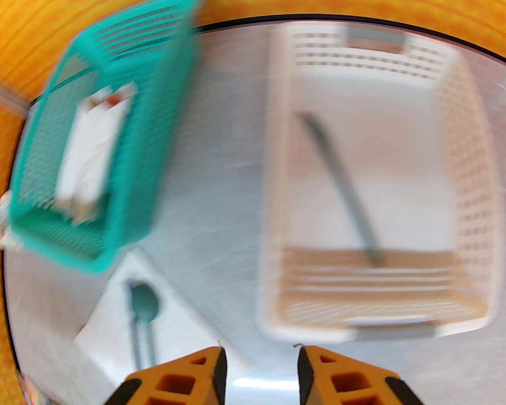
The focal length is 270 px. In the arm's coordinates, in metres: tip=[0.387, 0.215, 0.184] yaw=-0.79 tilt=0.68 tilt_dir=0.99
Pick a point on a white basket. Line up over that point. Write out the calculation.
White basket: pixel (471, 157)
Where the gripper would land: (283, 308)
Offset right in the image: about 0.204 m
Offset up in the image: about 0.128 m
Image right, in the arm's axes = (cos(yaw), sin(yaw)) = (cos(-0.79), sin(-0.79)) = (0.704, -0.710)
Image up, in the arm's axes = (-sin(yaw), cos(yaw)) = (0.710, 0.704)
Move = offset right * image right + offset up * image up = 0.204 * (0.704, -0.710) + 0.128 * (0.710, 0.704) = (0.234, -0.055) m
Target = tip + move = (0.387, 0.215) + (0.234, -0.055) = (0.621, 0.160) m
Length of the move = sqrt(0.234^2 + (-0.055)^2) = 0.240 m
Lined up already (within 0.02 m)? 0.240 >= 0.02, so no
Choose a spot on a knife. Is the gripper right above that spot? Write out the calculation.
Knife: pixel (339, 186)
Where the gripper would land: (283, 308)
Offset right in the image: about 0.057 m
Offset up in the image: about 0.111 m
Image right, in the arm's axes = (cos(yaw), sin(yaw)) = (cos(-0.79), sin(-0.79)) = (0.704, -0.710)
Image up, in the arm's axes = (-sin(yaw), cos(yaw)) = (0.710, 0.704)
Move = offset right * image right + offset up * image up = 0.057 * (0.704, -0.710) + 0.111 * (0.710, 0.704) = (0.119, 0.038) m
Target = tip + move = (0.387, 0.215) + (0.119, 0.038) = (0.506, 0.253) m
Length of the move = sqrt(0.119^2 + 0.038^2) = 0.125 m
Lined up (within 0.02 m)? 0.125 >= 0.02, so no
